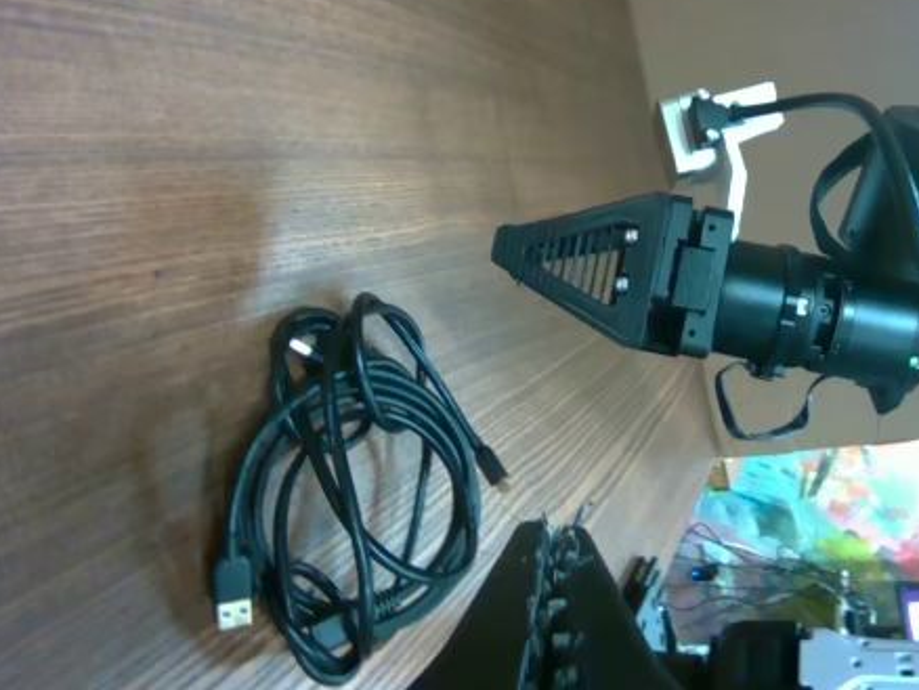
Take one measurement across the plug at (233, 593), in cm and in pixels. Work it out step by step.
Actual size ≈ 2.7 cm
Edges: (233, 556), (233, 628)
Apparent size = 628 - 556 = 72 px
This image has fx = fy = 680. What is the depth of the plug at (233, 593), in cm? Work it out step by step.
Depth = focal length × actual size / apparent size = 680 × 2.7 / 72 = 25.5 cm
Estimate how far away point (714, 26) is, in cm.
89.7
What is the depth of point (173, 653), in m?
0.24
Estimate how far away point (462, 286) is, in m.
0.45
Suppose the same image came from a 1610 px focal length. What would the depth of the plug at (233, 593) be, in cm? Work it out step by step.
Depth = focal length × actual size / apparent size = 1610 × 2.7 / 72 = 60.4 cm
